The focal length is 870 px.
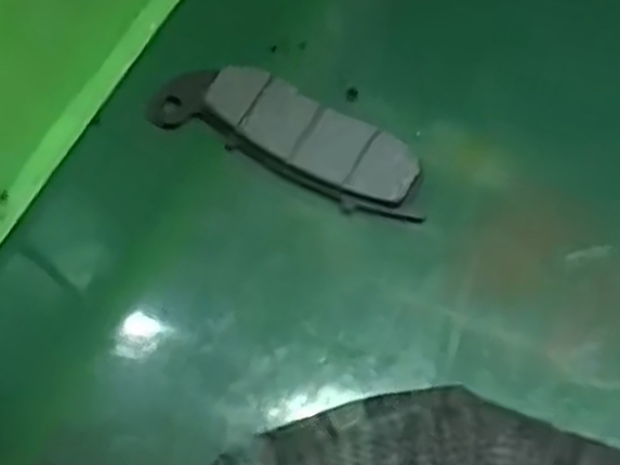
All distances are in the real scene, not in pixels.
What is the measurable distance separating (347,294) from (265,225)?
0.035 m

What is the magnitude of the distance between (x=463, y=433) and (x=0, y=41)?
0.154 metres

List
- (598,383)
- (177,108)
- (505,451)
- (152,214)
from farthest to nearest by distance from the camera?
(152,214), (177,108), (598,383), (505,451)

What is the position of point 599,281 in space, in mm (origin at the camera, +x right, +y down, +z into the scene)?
(88, 15, 266)

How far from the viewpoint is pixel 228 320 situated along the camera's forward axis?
26.7 centimetres

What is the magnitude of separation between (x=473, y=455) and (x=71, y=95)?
0.580ft

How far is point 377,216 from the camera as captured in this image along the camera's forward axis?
27.1 cm

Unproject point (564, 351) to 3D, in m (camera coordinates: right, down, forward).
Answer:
(0.075, 0.035, 0.257)

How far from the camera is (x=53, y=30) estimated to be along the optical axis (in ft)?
0.819

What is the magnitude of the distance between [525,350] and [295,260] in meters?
0.074

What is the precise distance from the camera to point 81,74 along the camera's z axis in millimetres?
279

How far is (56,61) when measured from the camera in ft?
0.857

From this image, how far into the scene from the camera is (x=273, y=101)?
27.9 centimetres

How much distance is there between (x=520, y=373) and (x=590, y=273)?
0.130ft

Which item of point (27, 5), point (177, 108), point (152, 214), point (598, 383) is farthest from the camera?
point (152, 214)

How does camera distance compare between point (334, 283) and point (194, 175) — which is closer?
point (334, 283)

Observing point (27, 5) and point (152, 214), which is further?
point (152, 214)

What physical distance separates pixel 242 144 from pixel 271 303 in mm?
53

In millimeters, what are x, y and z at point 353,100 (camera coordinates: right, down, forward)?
(14, -44, 290)

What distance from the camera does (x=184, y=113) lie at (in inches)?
11.23

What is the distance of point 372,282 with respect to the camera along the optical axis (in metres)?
0.265

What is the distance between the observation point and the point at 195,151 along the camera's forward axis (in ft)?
1.144

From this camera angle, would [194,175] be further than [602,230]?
Yes
